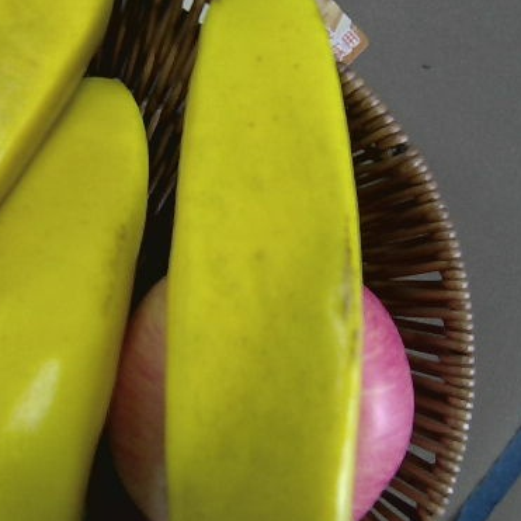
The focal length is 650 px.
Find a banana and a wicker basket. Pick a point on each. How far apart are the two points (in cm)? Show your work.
Banana: at (263, 273), depth ≈ 11.9 cm
Wicker basket: at (413, 268), depth ≈ 19.2 cm
Gap across the image ≈ 4.9 cm
Depth gap = 19.2 − 11.9 = 7.3 cm
Distance = √(gap across the image² + depth gap²) = √(4.9² + 7.3²) = 8.8 cm
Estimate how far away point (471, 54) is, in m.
0.225
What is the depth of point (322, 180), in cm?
12.5
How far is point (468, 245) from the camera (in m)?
0.227
